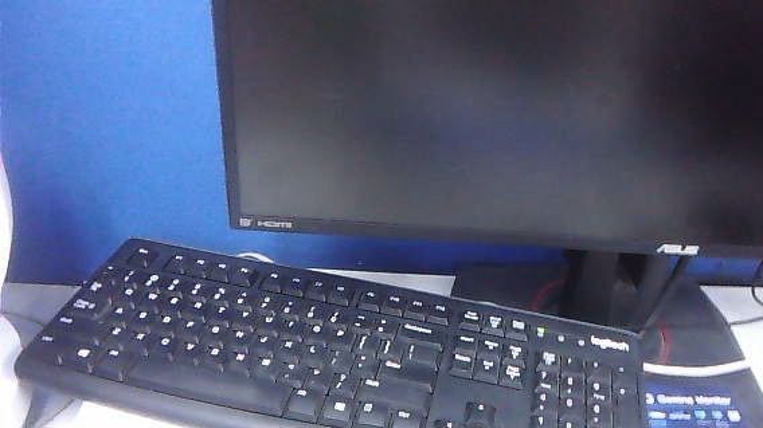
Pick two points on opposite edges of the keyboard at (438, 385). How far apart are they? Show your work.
True span ~ 43.8 cm
Opposite edges: (60, 311), (645, 426)
Span in pixels = sqrt((645 - 60)**2 + (426 - 311)**2) = 596 px
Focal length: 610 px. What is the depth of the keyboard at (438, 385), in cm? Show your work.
Depth = focal length * true span / span in pixels = 610 * 43.8 / 596 = 44.8 cm
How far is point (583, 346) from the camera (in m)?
0.482
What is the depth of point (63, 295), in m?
0.572
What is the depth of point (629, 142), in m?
0.379
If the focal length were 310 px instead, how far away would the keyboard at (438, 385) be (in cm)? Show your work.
Depth = focal length * true span / span in pixels = 310 * 43.8 / 596 = 22.8 cm
